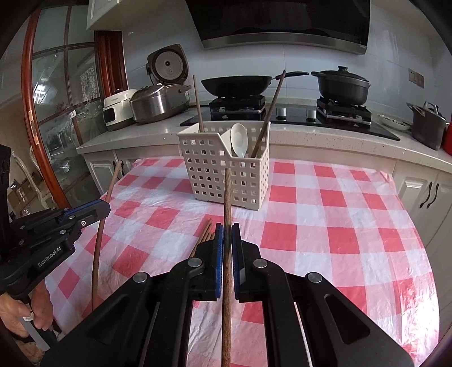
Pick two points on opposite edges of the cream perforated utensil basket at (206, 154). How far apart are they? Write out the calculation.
Actual span ≈ 16.2 cm
Edges: (221, 202), (224, 121)
Apparent span = √((224 - 221)² + (202 - 121)²) = 81 px
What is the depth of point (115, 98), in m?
0.765
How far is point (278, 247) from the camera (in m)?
0.247
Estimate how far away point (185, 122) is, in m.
0.588
